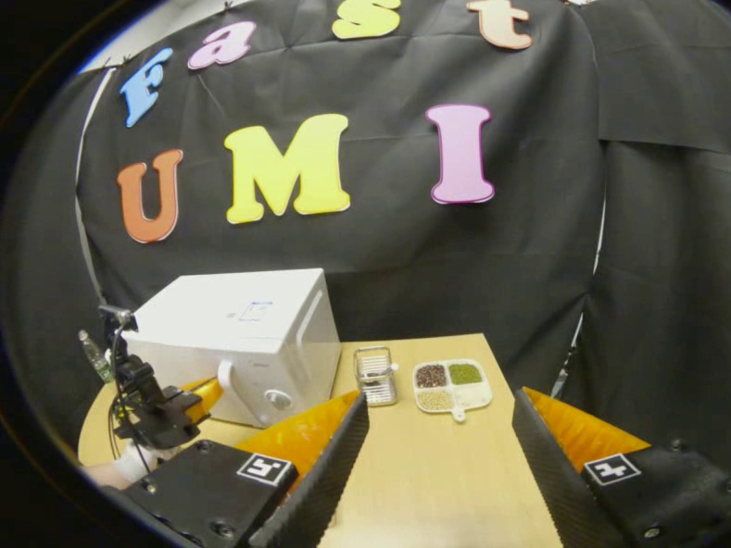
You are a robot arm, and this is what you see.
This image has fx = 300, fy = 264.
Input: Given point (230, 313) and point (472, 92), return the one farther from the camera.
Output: Point (472, 92)
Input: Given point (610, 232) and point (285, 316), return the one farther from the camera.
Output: Point (610, 232)
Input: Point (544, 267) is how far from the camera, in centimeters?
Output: 76.5 cm
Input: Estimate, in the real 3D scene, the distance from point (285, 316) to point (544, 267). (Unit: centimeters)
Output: 72.6 cm
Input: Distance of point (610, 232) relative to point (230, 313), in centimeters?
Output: 101.3 cm
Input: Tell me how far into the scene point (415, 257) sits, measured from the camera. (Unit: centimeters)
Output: 78.8 cm
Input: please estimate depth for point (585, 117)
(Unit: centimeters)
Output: 57.9 cm
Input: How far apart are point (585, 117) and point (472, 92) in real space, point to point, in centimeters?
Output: 36.4 cm
